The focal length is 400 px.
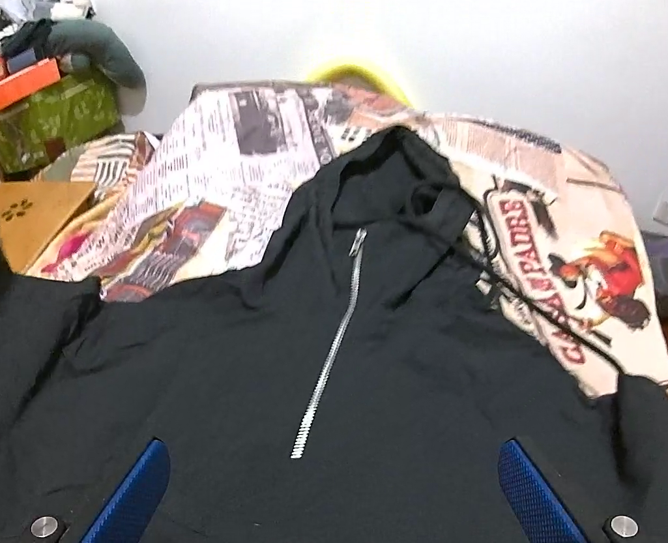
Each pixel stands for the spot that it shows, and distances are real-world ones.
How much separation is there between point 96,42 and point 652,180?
205.2cm

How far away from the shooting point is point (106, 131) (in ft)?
4.74

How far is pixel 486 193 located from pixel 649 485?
40.6 centimetres

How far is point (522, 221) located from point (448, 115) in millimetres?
217

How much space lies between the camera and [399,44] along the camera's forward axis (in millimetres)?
1129

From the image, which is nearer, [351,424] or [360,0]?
[351,424]

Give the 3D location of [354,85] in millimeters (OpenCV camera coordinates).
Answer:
(66, -622, 1242)

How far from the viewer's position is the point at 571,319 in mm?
383

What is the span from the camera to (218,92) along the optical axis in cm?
59.6

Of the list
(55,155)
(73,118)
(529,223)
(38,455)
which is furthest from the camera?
(73,118)

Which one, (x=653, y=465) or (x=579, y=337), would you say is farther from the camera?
(x=579, y=337)

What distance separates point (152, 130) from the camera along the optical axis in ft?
5.05

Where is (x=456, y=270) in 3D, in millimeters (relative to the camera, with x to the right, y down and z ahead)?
(103, -2, 329)

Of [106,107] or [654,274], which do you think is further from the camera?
[106,107]

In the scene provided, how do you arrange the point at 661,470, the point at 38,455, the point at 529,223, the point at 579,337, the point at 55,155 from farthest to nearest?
the point at 55,155 → the point at 529,223 → the point at 579,337 → the point at 38,455 → the point at 661,470

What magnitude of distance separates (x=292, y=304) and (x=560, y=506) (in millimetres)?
272

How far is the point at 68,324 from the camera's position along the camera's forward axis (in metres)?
0.31

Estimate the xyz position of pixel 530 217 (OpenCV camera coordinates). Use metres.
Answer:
(0.256, -0.078, 0.484)

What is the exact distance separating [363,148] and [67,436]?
0.44 m

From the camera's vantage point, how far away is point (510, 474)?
0.10 metres

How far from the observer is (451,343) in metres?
0.29

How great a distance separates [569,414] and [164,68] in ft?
5.41

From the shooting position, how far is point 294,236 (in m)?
0.40
